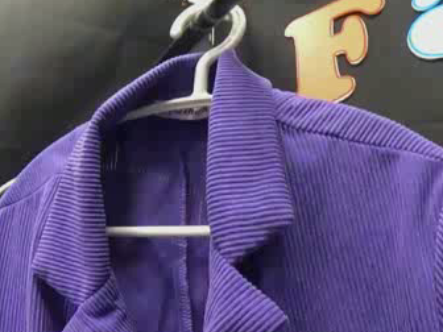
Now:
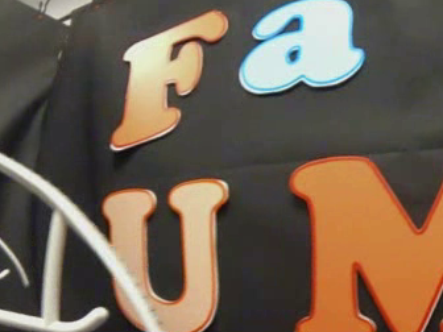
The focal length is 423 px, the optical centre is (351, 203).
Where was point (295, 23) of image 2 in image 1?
out of view
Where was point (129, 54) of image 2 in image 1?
[290, 30]
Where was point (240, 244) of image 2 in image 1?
hidden
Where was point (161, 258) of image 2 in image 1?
hidden
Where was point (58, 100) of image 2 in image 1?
hidden
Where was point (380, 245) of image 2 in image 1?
out of view
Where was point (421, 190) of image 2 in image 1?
out of view
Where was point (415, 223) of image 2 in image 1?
out of view
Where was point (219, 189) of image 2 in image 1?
hidden
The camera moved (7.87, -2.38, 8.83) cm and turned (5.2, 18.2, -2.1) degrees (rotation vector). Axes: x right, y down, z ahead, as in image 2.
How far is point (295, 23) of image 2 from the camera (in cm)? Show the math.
Same point in image 1: out of view, so can't triangulate
Depth ≈ 76.4 cm
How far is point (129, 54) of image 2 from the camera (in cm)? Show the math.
Same point in image 1: (290, 30)
Lens distortion: too large to triangulate
Depth ≈ 88.2 cm
